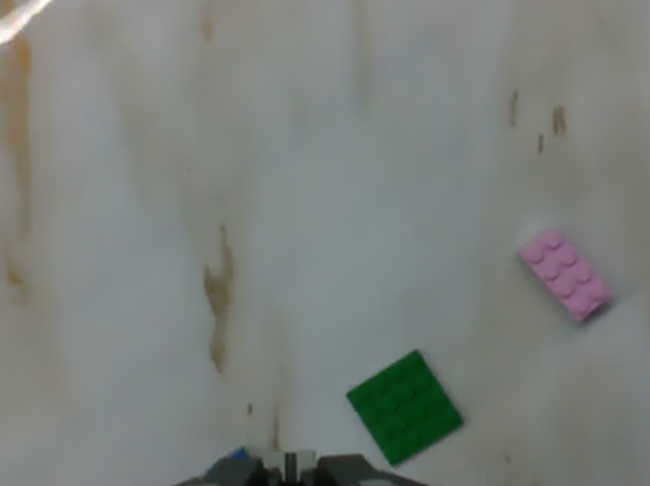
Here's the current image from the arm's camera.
Suppose the pink brick @ (551, 255) is pushed on its left side, camera view. Does it slide toward the green brick @ (401, 401)?

No.

Leave the leftmost of the two items and take the other. Which one gets taken, the green brick @ (401, 401) or the pink brick @ (551, 255)?

The pink brick.

Which is safer from a crop that removes the bottom part of the photo, the green brick @ (401, 401) or the pink brick @ (551, 255)?

The pink brick.

